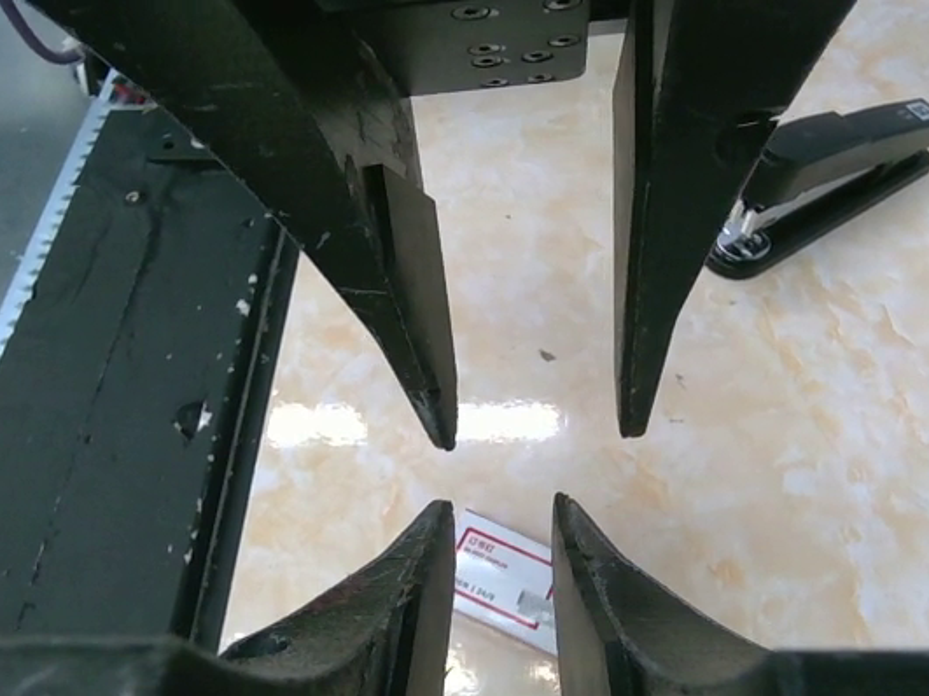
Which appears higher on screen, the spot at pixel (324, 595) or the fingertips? the fingertips
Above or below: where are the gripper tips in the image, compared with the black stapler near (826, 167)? below
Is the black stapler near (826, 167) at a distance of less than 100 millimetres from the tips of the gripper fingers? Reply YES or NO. NO
